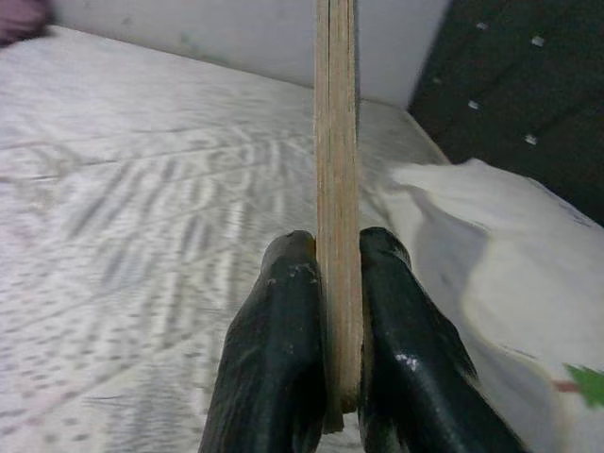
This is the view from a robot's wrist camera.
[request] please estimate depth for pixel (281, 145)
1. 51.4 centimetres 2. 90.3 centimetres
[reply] 2. 90.3 centimetres
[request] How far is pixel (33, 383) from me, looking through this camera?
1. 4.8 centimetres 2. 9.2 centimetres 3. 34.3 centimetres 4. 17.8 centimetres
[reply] 3. 34.3 centimetres
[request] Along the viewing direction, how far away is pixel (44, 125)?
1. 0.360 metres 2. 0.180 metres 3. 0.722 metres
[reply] 3. 0.722 metres
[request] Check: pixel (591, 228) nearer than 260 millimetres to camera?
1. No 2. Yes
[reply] 1. No
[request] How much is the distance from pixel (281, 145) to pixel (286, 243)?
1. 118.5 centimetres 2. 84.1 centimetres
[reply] 2. 84.1 centimetres
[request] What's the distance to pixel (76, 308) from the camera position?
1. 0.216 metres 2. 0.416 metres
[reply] 2. 0.416 metres
